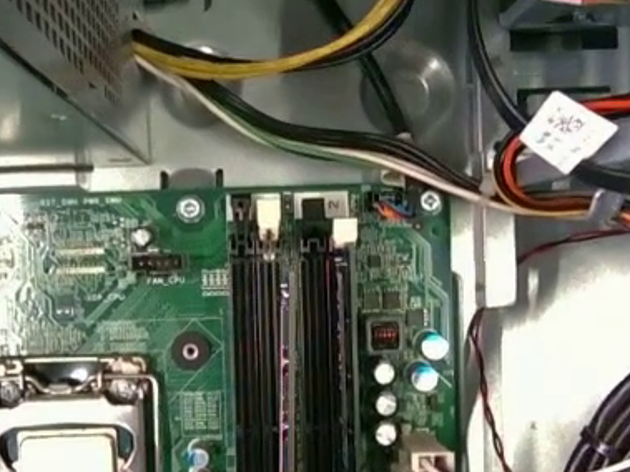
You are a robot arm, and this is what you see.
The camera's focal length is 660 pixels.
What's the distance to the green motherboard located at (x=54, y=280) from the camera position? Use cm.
about 19 cm
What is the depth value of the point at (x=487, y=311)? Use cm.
about 22 cm
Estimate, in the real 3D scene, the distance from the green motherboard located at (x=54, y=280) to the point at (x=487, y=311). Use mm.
about 138 mm
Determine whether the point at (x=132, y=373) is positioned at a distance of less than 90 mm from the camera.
no
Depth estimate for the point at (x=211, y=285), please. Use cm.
about 20 cm
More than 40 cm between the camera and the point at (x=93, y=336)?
no
